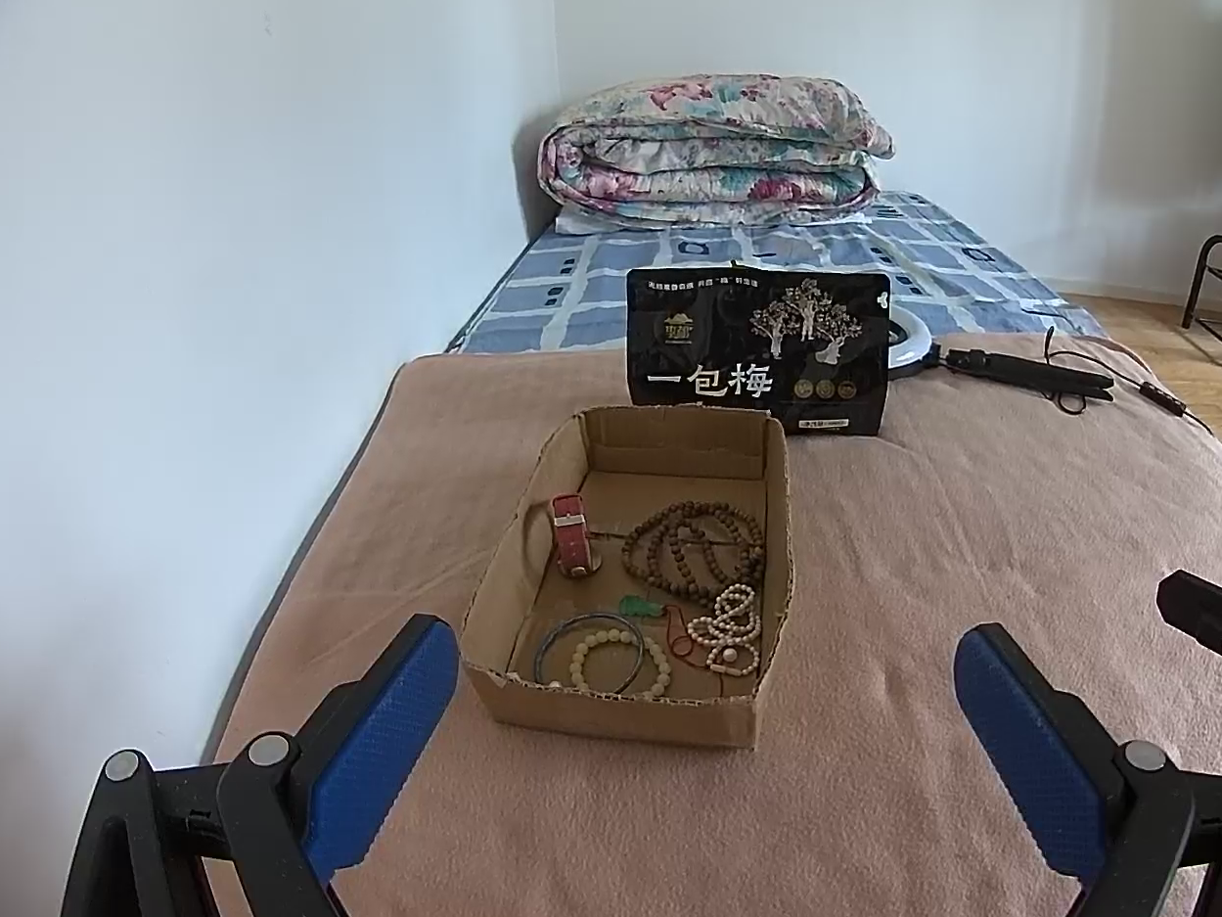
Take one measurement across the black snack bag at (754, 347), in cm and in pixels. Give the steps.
True size ≈ 23.2 cm
Opposite edges: (628, 341), (886, 355)
Size in pixels = √((886 - 628)² + (355 - 341)²) = 258 px
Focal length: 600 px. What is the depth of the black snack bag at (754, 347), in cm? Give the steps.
Depth = focal length · true size / size in pixels = 600 · 23.2 / 258 = 54.0 cm
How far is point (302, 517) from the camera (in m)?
0.457
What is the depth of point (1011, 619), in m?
0.367
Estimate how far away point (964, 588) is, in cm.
39.5
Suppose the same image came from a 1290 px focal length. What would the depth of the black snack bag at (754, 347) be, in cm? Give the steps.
Depth = focal length · true size / size in pixels = 1290 · 23.2 / 258 = 116.0 cm
